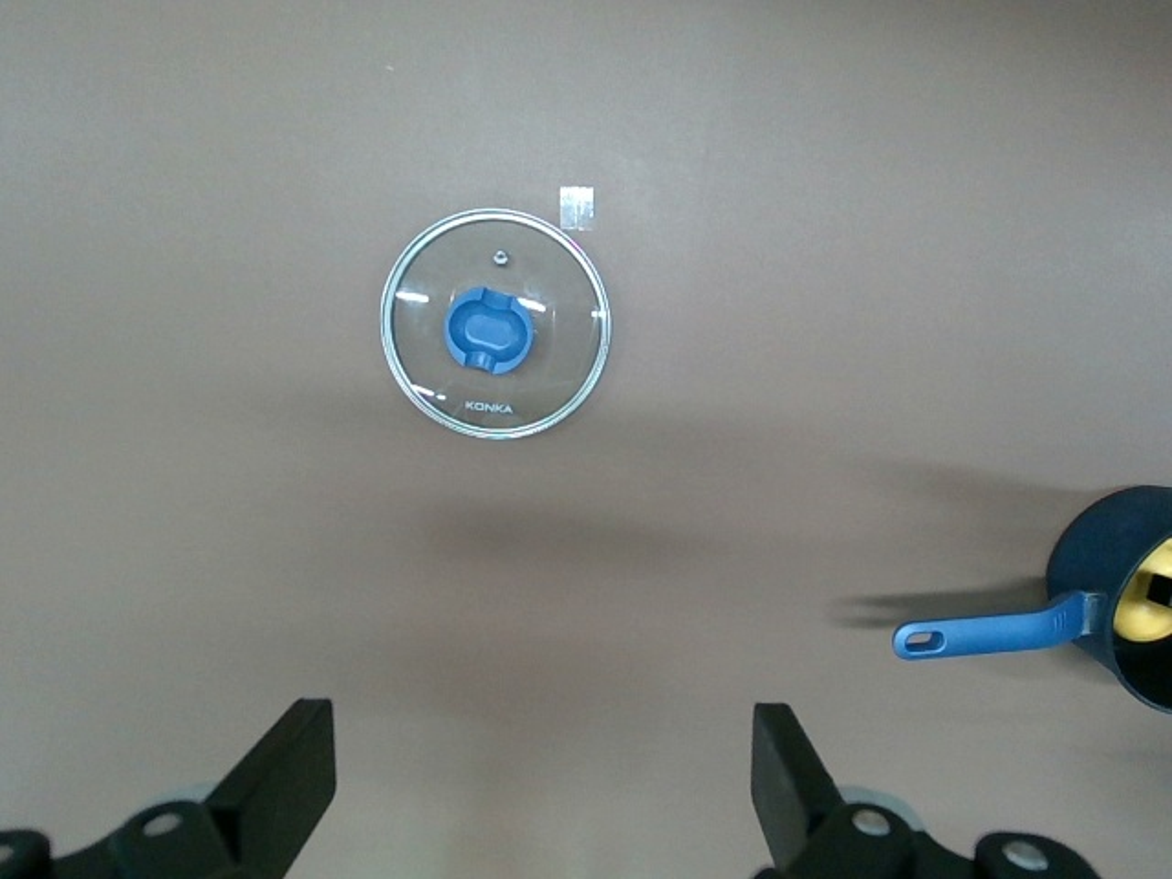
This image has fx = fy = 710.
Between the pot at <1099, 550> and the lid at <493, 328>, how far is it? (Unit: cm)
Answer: I get 50.1 cm.
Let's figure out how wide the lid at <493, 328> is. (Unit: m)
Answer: I'd say 0.170 m.
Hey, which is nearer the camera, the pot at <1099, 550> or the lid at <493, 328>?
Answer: Closer: the lid
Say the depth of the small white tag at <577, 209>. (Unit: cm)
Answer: Approximately 52.4 cm.
